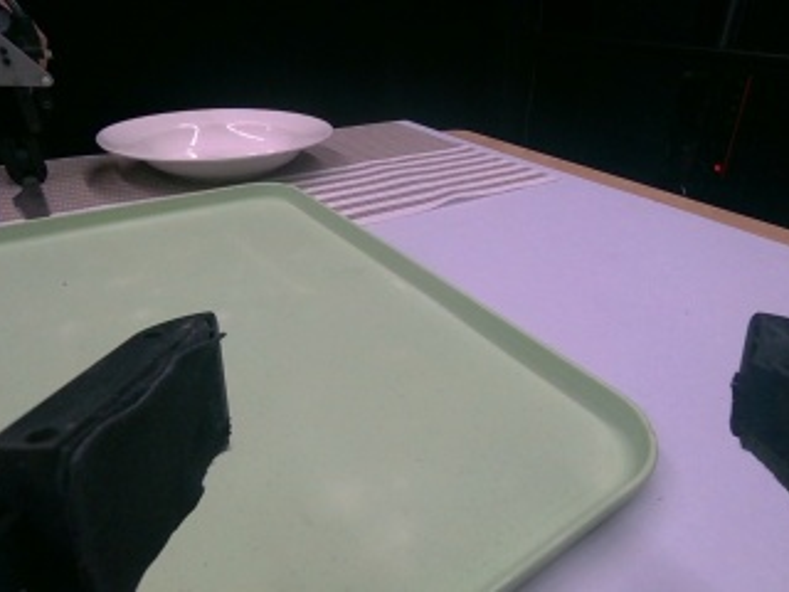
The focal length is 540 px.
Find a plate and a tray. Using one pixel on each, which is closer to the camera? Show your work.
Plate: at (210, 144), depth ≈ 56.4 cm
Tray: at (435, 452), depth ≈ 20.5 cm
Comparison: 20.5 < 56.4
Answer: tray
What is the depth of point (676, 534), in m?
0.18
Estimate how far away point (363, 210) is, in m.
0.44
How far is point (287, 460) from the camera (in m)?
0.20
